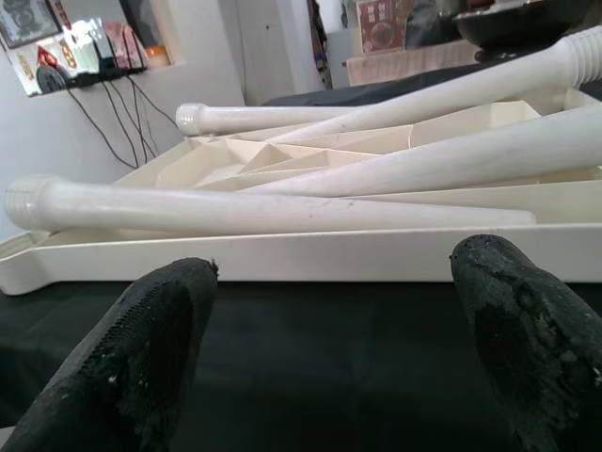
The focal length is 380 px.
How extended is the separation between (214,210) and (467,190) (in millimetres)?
161

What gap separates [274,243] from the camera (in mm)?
237

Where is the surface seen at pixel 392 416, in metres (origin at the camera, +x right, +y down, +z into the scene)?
(0.040, 0.083, 0.165)

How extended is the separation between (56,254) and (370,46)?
56.19 inches

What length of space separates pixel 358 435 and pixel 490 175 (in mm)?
168

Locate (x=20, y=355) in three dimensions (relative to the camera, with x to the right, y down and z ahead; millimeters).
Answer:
(-183, 86, 252)

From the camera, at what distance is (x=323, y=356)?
0.19 metres

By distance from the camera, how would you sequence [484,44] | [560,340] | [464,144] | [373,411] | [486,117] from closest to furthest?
[560,340], [373,411], [464,144], [486,117], [484,44]

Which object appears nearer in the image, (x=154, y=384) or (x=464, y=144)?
(x=154, y=384)

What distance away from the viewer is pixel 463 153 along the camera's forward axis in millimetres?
240

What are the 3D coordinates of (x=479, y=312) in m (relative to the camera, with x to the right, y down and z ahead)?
(0.040, 0.020, 0.085)

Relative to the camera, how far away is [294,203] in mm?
248

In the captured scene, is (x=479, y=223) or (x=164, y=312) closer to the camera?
(x=164, y=312)

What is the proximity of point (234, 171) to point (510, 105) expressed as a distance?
12.22 inches

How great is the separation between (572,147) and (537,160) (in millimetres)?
18

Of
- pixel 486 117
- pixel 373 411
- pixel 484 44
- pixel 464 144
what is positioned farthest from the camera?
pixel 484 44

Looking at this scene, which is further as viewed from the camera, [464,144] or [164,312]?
[464,144]

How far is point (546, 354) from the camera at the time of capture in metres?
0.06

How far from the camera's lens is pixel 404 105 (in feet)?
1.38

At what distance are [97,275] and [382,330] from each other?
21.8cm

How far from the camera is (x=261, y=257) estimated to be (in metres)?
0.24

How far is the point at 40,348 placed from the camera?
0.811ft

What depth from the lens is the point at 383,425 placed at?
0.17m
